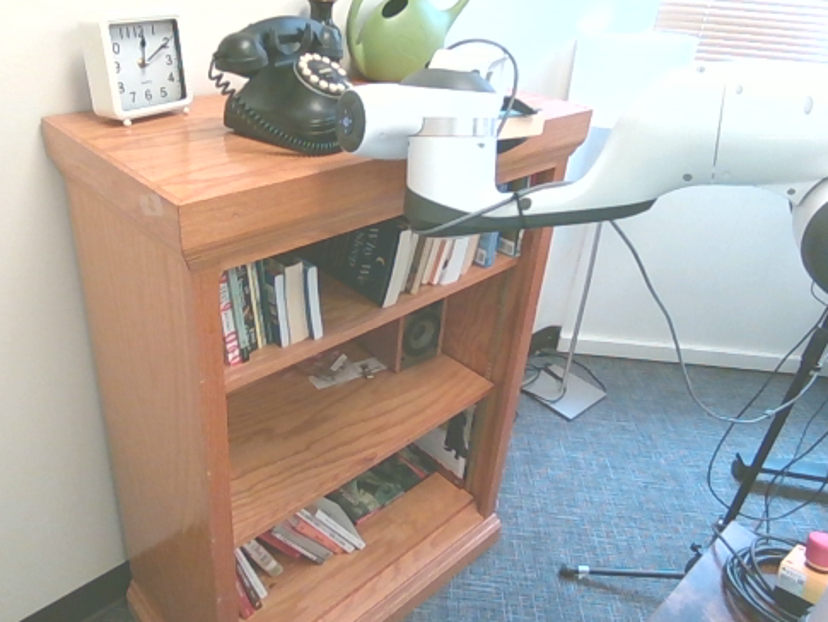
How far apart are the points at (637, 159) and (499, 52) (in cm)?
29.3
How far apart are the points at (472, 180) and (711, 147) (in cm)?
22.2
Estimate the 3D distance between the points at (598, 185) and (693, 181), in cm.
8.0
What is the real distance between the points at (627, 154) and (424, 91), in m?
0.212
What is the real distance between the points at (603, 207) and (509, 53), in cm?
30.1
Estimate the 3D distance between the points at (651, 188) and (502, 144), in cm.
35.0
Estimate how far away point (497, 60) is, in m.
0.855
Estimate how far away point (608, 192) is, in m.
0.646
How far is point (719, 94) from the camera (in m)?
0.574
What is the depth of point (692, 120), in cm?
58.4
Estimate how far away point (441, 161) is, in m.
0.715
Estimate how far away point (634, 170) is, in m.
0.625
